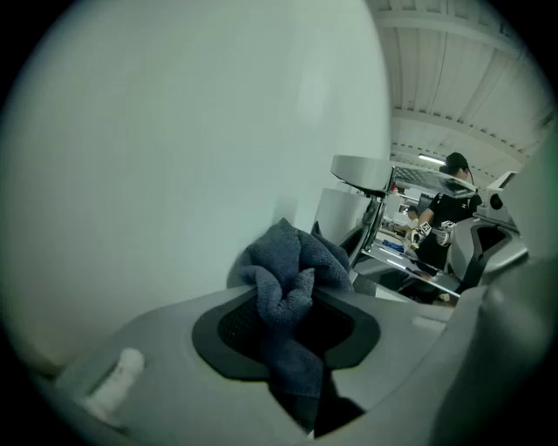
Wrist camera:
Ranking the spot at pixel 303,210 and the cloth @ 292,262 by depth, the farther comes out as the spot at pixel 303,210.
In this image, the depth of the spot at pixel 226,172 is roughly 75 mm.
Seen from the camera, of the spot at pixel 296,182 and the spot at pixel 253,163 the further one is the spot at pixel 296,182.
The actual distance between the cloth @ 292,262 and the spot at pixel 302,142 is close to 115 mm.
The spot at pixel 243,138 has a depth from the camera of 75 mm.
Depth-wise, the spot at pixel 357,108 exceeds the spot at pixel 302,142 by 88 mm.
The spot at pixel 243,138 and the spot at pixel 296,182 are 68 mm apart.
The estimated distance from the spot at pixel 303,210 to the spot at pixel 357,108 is 273 mm.
